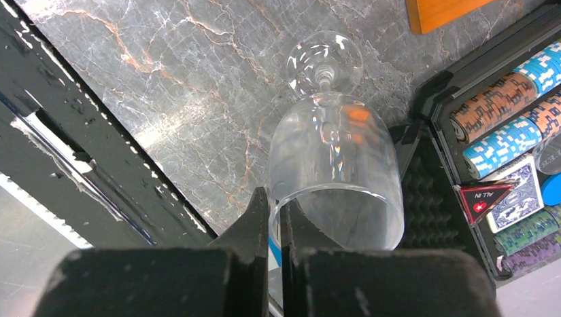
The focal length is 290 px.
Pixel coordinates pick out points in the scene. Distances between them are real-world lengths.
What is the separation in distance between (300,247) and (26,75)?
0.294 meters

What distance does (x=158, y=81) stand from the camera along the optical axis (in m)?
0.269

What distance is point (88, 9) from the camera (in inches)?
9.25

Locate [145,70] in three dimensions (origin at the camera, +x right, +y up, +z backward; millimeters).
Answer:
(-122, 79, -263)

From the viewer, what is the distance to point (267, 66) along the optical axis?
0.919 feet

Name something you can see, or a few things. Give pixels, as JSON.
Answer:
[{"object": "clear stemmed wine glass", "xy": [333, 159]}]

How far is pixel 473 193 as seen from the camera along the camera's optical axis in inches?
12.43

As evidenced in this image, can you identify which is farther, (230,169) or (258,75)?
(230,169)

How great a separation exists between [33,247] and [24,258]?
0.75 inches

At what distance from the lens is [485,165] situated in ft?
0.975

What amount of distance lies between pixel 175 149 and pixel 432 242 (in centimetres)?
30.4

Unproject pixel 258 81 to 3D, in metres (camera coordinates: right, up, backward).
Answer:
(-0.022, 0.075, -0.285)

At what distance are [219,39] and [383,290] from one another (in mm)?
269

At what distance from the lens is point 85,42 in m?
0.244

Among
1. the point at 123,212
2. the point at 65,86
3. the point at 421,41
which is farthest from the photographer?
the point at 123,212

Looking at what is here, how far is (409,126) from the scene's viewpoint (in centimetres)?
27.8

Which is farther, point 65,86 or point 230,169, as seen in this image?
point 230,169

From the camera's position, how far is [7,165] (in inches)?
10.76
